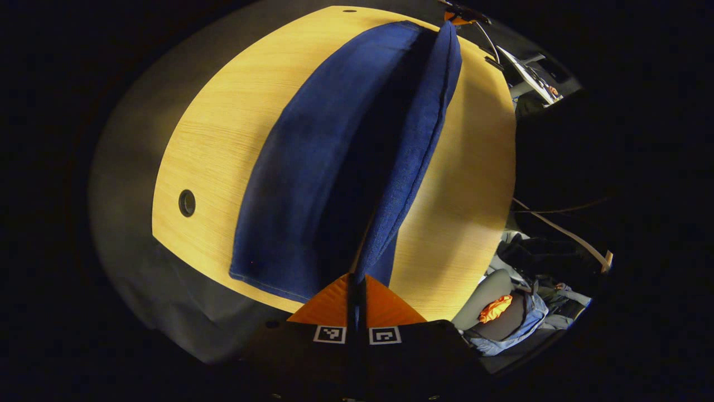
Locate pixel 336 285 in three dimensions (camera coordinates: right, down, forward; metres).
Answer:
(-0.016, 0.071, 0.123)

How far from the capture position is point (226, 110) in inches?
8.08

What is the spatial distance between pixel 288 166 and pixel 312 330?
0.20 m

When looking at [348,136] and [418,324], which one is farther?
[348,136]

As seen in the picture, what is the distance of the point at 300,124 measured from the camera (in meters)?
0.20

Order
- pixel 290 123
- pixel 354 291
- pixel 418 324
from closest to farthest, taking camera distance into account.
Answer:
pixel 418 324 < pixel 354 291 < pixel 290 123

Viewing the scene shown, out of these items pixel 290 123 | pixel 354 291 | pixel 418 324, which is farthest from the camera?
pixel 290 123

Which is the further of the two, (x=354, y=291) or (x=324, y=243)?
(x=324, y=243)

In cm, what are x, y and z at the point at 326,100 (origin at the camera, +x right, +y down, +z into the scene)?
(-4.0, -15.8, 19.9)

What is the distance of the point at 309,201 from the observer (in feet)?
0.70

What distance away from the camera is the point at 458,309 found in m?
0.27

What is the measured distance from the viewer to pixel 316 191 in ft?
0.70

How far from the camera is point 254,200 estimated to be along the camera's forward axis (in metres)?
0.21

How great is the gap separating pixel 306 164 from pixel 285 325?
191mm

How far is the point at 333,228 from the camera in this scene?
21.2cm

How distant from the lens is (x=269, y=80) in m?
0.20

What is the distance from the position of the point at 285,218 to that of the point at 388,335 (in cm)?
19.2

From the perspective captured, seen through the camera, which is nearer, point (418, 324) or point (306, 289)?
point (418, 324)

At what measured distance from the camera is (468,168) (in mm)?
238

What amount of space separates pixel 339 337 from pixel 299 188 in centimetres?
18.7

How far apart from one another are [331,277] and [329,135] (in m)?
0.20

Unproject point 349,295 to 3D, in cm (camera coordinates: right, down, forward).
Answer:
(-0.5, 7.2, 11.0)

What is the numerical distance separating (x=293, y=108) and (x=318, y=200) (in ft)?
0.48
